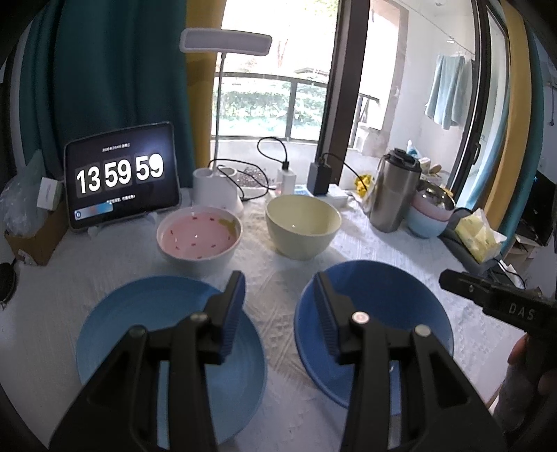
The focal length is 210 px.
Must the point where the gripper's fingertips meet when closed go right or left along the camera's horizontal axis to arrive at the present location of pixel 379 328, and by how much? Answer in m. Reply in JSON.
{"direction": "right", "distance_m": 0.039}

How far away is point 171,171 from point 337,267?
34.4 cm

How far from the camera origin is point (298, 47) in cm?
141.8

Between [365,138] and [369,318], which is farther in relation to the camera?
[365,138]

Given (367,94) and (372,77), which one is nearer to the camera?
(372,77)

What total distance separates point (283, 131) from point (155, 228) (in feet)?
6.04

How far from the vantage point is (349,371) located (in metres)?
0.18

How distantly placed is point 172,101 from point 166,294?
1.105 feet

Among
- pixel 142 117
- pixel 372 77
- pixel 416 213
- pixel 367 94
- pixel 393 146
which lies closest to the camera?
pixel 142 117

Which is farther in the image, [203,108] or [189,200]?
[189,200]

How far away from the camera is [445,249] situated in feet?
1.25

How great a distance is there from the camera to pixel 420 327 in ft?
0.20

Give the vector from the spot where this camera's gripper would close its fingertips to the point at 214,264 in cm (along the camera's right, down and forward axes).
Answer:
(-7.4, 1.3, 11.6)

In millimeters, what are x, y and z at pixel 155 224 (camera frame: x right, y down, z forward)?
(-224, 1, 349)

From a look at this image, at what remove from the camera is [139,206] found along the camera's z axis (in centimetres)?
34.3

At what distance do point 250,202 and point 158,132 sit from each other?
247 millimetres

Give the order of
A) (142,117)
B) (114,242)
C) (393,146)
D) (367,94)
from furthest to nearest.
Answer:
(393,146) > (367,94) > (142,117) > (114,242)

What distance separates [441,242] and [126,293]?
610 mm

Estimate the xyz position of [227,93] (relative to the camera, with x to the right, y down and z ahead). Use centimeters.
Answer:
(-43.3, -115.2, 159.2)

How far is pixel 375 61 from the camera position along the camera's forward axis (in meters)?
1.51

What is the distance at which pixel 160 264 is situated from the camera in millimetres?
279

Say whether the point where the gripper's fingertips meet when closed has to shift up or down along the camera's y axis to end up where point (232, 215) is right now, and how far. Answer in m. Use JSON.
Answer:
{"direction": "up", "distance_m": 0.048}

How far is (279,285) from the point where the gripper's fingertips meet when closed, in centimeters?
16.1

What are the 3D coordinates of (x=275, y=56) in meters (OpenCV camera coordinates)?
(-0.011, -1.476, 1.452)

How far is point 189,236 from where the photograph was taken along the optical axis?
1.014 feet

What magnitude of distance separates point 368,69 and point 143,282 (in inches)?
93.60

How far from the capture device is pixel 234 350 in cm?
18.9
